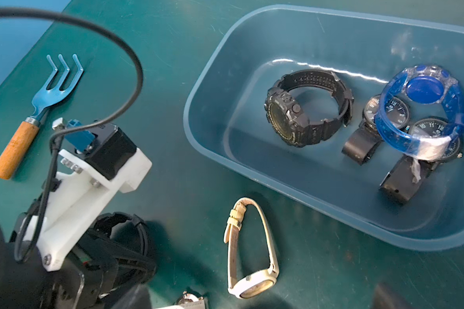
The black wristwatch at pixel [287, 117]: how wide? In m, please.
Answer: 0.082 m
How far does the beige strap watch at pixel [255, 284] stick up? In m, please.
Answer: 0.033 m
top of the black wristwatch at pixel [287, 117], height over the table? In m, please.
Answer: 0.049 m
